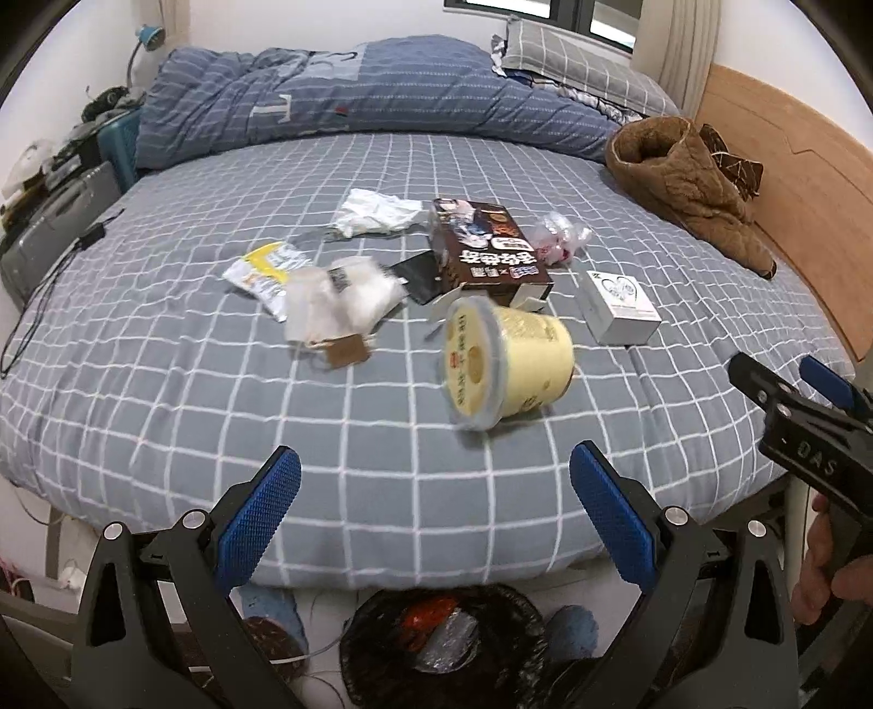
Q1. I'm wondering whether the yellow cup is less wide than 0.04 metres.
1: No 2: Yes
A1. 1

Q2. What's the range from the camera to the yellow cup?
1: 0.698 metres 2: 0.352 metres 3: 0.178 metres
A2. 3

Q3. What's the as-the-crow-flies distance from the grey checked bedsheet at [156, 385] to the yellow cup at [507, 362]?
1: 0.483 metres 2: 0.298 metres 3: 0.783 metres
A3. 2

